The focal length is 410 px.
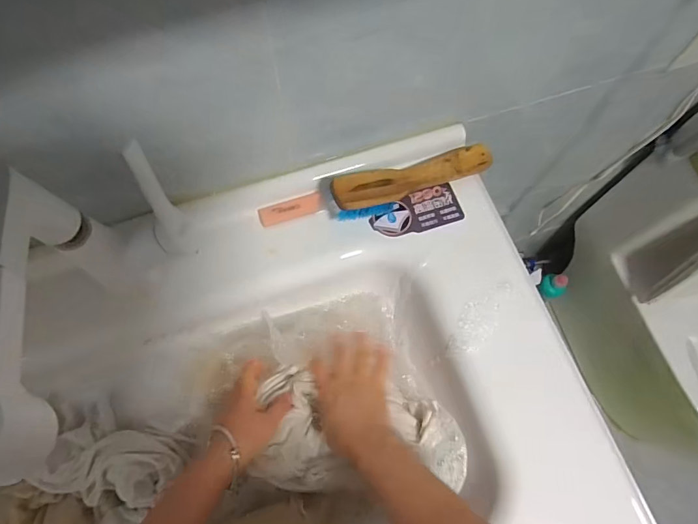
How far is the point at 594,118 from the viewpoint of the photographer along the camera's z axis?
24.77 inches

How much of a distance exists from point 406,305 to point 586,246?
2.608ft

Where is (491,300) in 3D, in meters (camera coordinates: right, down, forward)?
(0.159, 0.044, 0.457)

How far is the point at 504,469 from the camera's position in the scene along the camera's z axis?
41.2 centimetres

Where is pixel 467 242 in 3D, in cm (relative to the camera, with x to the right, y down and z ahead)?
(13.7, -2.2, 47.3)

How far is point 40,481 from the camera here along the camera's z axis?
44.1cm

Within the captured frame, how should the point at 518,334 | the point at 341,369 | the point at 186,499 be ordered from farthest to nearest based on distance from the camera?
the point at 341,369 > the point at 518,334 > the point at 186,499

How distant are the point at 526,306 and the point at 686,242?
1.932 ft

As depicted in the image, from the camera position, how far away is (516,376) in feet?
1.423

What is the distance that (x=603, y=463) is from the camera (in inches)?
15.94

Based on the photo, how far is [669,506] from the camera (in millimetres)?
1216

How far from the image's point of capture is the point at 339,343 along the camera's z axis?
1.698 ft

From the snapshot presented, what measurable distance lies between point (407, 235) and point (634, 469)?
134.3 cm

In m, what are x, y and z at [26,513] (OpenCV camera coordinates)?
(-0.370, 0.288, 0.456)

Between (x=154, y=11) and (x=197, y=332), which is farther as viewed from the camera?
(x=197, y=332)

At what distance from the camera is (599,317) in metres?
1.139

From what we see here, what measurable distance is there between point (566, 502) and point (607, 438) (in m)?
0.079

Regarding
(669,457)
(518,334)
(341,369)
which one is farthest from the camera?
(669,457)

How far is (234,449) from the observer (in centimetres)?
38.9

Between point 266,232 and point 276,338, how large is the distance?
13.2 centimetres

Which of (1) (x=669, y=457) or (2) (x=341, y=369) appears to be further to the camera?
(1) (x=669, y=457)

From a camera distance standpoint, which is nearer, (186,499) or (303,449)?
(186,499)

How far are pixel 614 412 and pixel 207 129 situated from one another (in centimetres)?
144.1
